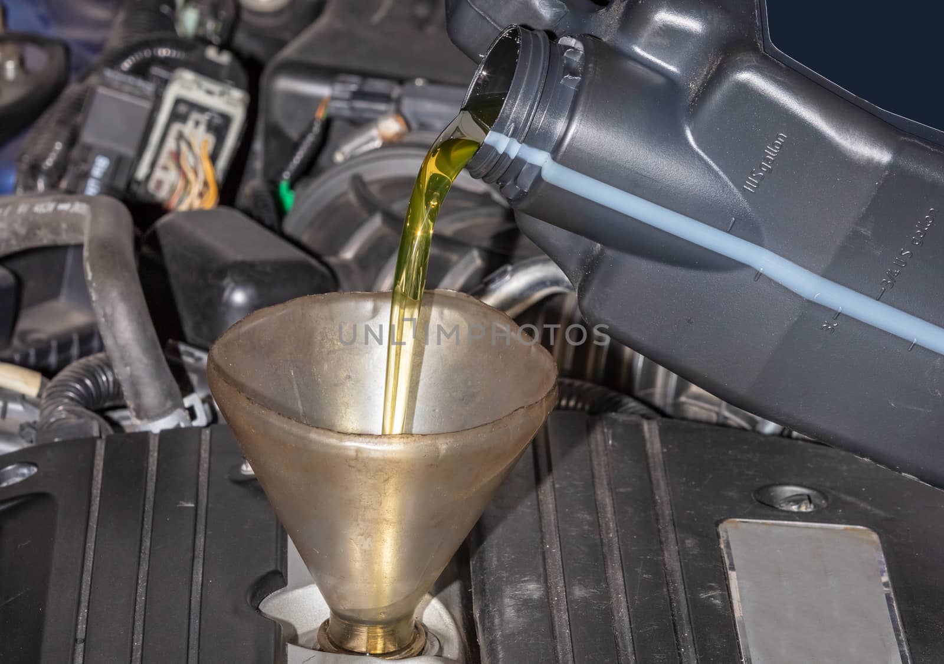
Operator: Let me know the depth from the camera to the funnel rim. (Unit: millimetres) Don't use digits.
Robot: Five hundred sixty-three millimetres
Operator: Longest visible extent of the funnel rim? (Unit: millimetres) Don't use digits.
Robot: One hundred twenty-one millimetres
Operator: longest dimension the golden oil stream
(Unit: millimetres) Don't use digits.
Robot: One hundred thirty-six millimetres
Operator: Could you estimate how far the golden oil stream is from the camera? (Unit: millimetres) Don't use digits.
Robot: Six hundred fifty-nine millimetres
